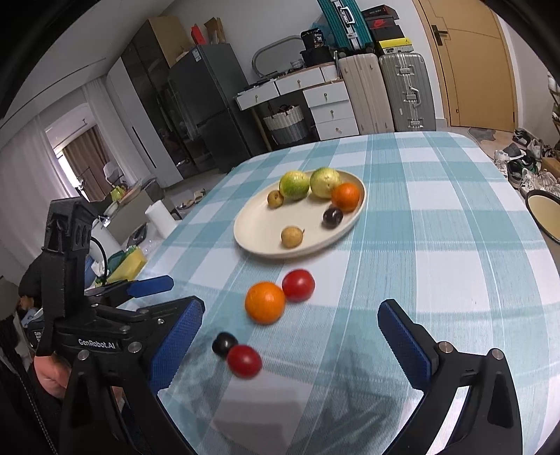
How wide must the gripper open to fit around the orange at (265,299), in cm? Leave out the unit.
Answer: 3.8
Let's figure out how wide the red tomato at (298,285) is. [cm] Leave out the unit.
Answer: 3.0
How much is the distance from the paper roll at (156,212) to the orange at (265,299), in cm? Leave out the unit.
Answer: 62.2
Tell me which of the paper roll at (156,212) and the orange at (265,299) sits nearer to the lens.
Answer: orange
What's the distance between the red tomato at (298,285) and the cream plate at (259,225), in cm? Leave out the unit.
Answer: 16.4
